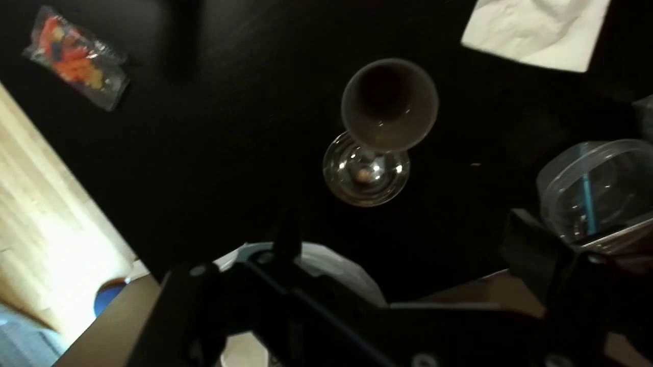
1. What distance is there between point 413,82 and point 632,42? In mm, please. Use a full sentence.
The distance from point 413,82 to point 632,42 is 316 mm.
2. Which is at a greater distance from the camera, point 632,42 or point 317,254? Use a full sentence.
Of the pair point 632,42 and point 317,254, the one farther out is point 632,42.
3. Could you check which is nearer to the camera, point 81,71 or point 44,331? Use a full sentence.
Of point 81,71 and point 44,331, nearest the camera position is point 81,71.
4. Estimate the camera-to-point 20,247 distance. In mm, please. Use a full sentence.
Point 20,247 sits 1572 mm from the camera.
